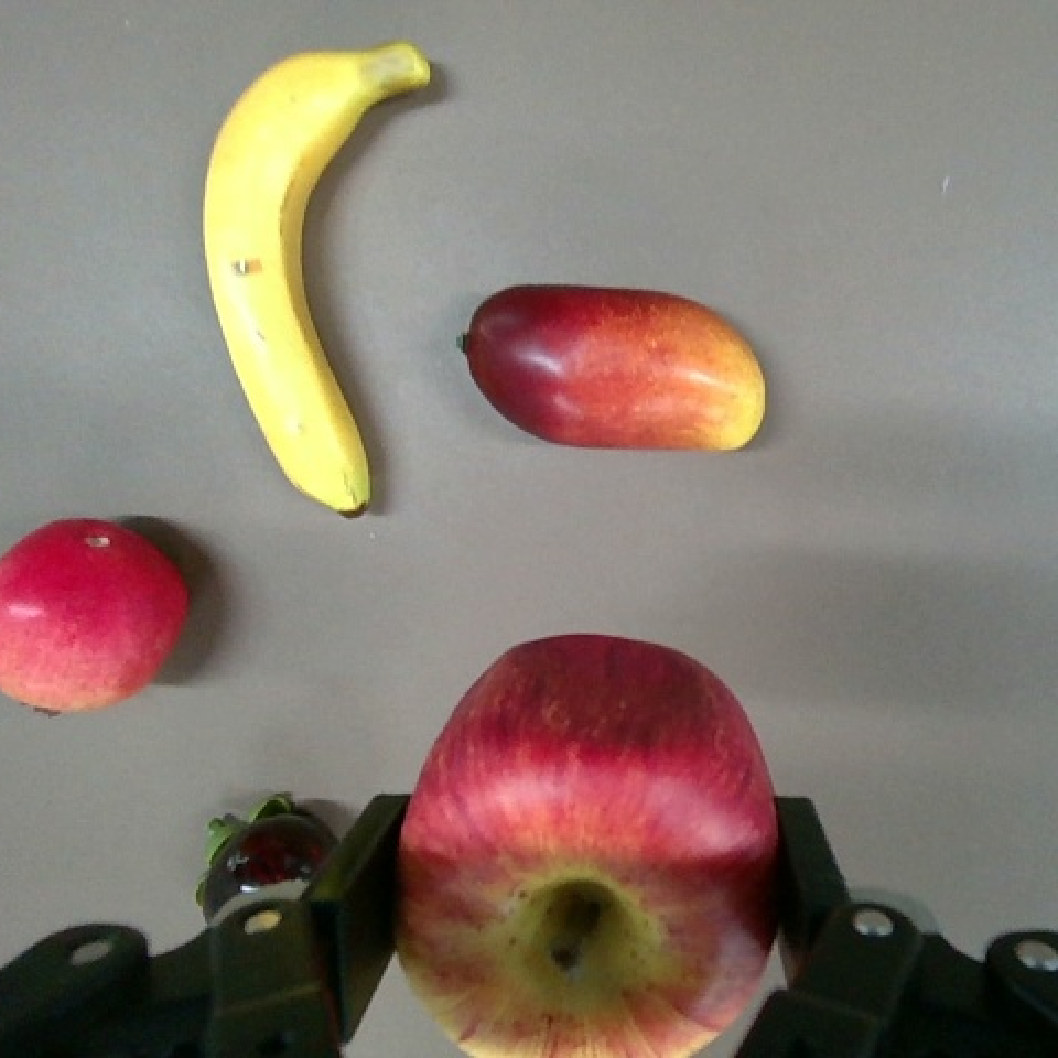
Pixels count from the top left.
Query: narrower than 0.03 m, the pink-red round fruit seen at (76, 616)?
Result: nope
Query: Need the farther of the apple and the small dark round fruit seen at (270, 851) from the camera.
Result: the small dark round fruit
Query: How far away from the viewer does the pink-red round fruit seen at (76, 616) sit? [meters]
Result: about 0.333 m
